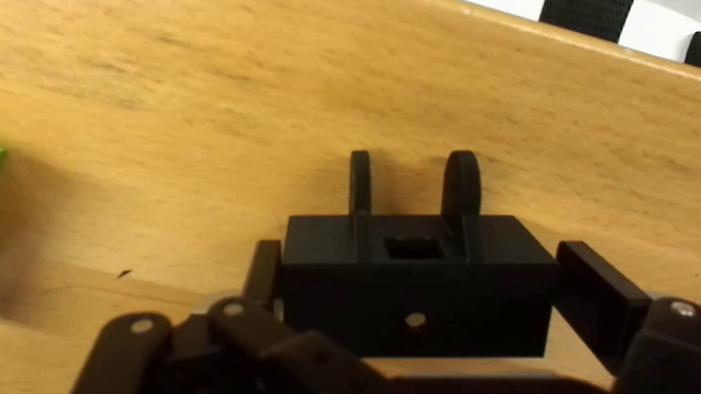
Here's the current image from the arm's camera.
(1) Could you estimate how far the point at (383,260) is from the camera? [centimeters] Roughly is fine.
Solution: 14 centimeters
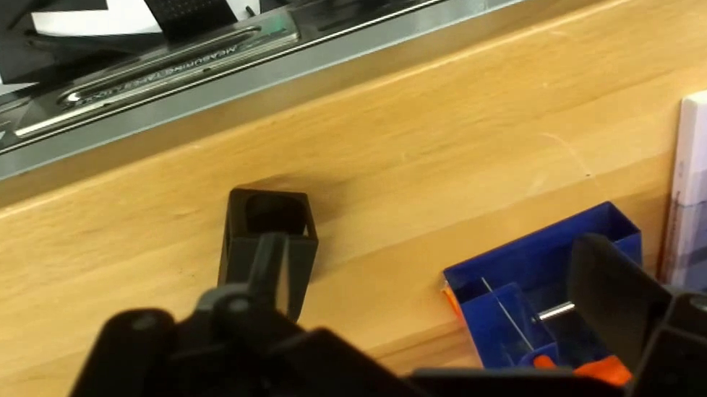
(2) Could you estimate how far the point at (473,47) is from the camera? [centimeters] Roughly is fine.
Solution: 28 centimeters
